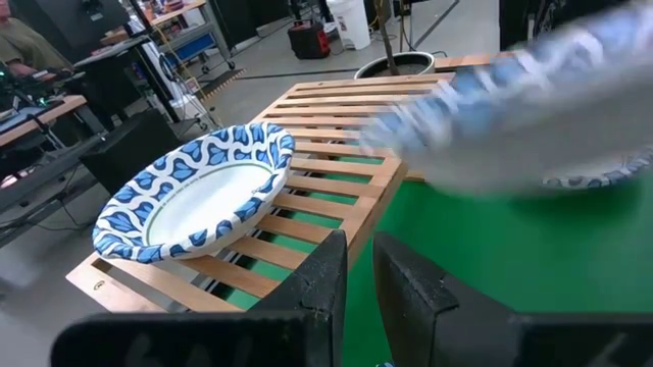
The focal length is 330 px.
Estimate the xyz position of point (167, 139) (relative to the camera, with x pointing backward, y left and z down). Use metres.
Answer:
(-2.471, 1.213, -0.359)

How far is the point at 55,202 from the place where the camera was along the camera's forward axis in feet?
7.719

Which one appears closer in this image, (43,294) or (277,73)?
(43,294)

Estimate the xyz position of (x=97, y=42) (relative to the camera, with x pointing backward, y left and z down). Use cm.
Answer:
(-267.1, 189.4, -118.2)

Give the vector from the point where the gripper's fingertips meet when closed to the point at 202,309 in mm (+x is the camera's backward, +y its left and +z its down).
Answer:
(-115, 97, 64)

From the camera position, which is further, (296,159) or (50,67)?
(50,67)

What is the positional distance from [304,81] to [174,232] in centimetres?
351.7

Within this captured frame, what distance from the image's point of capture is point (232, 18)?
4.914 meters

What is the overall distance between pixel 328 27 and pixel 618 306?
14.192 feet

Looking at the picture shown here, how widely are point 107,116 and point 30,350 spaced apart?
1852mm

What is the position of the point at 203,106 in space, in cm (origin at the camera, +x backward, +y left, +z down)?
(-350.3, 133.7, -85.5)

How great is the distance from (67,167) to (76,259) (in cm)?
61.6

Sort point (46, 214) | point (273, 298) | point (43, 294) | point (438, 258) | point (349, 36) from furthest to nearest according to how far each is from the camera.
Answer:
point (349, 36) > point (46, 214) > point (43, 294) > point (438, 258) > point (273, 298)

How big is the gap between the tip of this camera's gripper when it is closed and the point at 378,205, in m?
0.154

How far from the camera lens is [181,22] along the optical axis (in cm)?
429.7

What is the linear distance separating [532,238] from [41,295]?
260.0 cm

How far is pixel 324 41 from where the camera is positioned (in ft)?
12.931

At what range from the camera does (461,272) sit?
0.376 metres

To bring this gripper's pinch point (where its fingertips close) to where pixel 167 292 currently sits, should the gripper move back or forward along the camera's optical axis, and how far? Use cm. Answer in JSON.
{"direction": "forward", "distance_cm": 13.8}

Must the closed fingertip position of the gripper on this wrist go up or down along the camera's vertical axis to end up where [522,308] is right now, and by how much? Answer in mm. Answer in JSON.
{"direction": "down", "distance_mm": 102}

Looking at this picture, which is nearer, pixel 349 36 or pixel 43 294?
pixel 43 294

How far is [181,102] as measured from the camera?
345.4cm

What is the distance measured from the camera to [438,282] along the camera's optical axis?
0.069 meters

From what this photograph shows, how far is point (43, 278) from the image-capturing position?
82.52 inches

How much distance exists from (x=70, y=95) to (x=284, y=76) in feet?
6.971

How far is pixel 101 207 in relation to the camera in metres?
2.540

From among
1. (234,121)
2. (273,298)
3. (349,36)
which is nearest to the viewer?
(273,298)
